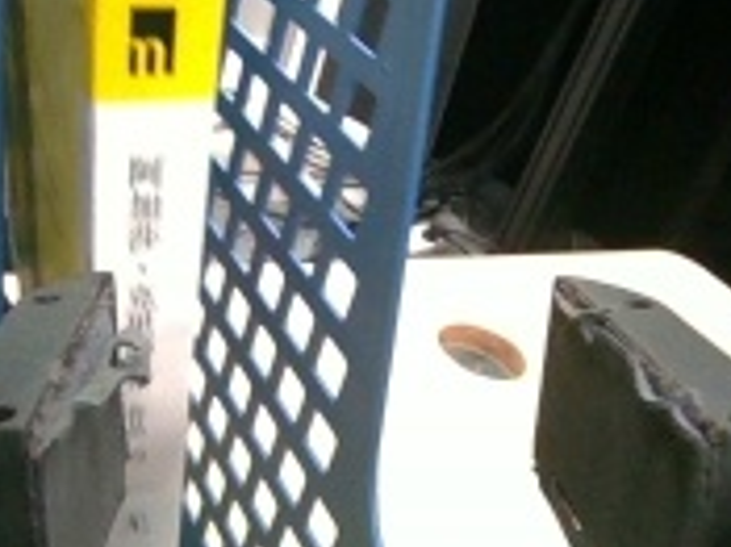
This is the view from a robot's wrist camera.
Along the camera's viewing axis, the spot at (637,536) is 8.9 cm out.
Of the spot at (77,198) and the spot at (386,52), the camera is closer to the spot at (77,198).
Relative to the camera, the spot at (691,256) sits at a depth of 158.9 cm.
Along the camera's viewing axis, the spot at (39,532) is 7.3 cm out.
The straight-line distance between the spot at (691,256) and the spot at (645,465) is 158.8 cm.
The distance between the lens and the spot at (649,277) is 61.5 cm.
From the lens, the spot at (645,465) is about 8.8 cm away.
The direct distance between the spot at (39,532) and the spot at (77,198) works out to 4.1 cm.
